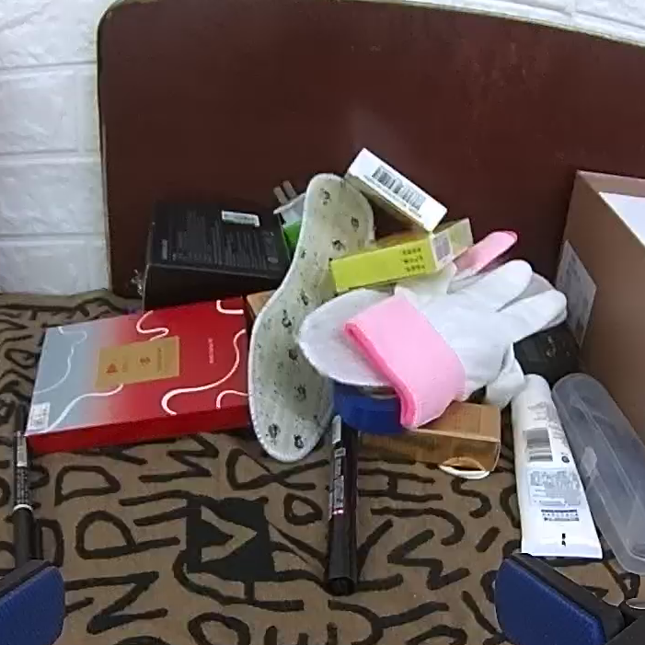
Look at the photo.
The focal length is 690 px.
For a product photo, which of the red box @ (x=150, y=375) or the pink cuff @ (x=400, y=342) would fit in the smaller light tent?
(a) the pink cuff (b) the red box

(a)

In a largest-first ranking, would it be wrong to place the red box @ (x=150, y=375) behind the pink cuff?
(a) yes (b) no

(a)

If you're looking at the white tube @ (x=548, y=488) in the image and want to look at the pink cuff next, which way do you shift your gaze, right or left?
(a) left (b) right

(a)

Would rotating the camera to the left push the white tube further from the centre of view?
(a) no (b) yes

(b)

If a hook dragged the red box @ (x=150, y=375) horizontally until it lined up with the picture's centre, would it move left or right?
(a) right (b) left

(a)

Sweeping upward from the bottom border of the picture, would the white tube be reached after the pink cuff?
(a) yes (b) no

(b)

